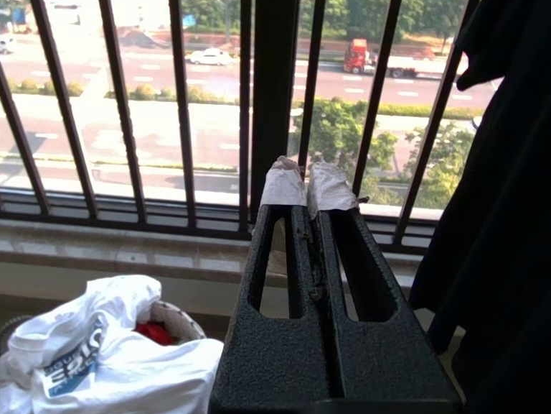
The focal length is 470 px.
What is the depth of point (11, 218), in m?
1.249
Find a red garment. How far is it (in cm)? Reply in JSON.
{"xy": [156, 331], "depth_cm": 95.7}
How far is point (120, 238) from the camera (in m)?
1.234
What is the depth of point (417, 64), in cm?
88.3
